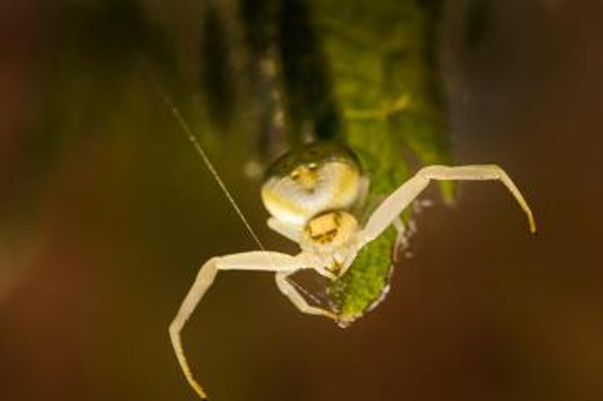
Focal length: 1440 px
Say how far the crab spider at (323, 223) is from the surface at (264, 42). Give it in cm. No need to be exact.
distance from the crab spider at (323, 223) to the surface at (264, 42) is roughly 2 cm

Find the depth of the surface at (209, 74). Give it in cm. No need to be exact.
The z-distance from the camera to the surface at (209, 74) is 7 cm.

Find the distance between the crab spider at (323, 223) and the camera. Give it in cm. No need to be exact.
The distance from the camera to the crab spider at (323, 223) is 8 cm.

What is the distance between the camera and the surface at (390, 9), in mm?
Along the camera's viewing axis, the surface at (390, 9) is 63 mm out.

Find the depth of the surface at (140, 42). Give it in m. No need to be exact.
In this image, the depth of the surface at (140, 42) is roughly 0.08 m.

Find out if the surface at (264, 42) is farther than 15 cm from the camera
no

